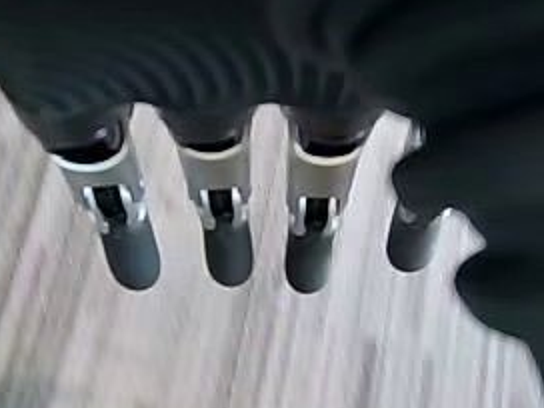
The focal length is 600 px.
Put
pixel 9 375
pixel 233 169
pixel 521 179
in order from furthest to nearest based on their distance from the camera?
pixel 9 375
pixel 233 169
pixel 521 179

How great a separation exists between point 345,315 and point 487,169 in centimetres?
56.0

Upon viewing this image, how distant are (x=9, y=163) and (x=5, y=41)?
51.8 cm

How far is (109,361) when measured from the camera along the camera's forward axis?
1.719ft

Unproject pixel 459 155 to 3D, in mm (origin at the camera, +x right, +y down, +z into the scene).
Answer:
(20, -5, 66)

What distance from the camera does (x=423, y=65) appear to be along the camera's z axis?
2.59 inches

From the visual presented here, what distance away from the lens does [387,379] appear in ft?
1.954

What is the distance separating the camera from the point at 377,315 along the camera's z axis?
618 mm

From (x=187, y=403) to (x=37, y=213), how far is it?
0.725 ft

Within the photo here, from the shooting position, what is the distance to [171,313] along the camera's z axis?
55.7 centimetres

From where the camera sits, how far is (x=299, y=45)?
7.6 cm

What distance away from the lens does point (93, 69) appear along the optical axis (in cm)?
8.8

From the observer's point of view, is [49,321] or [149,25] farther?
[49,321]

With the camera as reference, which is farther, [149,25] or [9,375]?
[9,375]

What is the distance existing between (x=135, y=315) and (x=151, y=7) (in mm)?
498

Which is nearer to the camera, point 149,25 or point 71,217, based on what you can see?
point 149,25

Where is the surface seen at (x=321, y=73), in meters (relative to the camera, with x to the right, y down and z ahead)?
(0.006, -0.017, 0.086)

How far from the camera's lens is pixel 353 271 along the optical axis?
0.628 meters

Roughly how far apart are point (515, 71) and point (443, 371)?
603 mm

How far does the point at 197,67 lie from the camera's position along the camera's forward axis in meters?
0.086

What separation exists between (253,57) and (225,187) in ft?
0.269

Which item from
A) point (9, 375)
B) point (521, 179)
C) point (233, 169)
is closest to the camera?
point (521, 179)

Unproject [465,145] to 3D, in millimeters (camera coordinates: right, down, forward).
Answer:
(20, -6, 66)
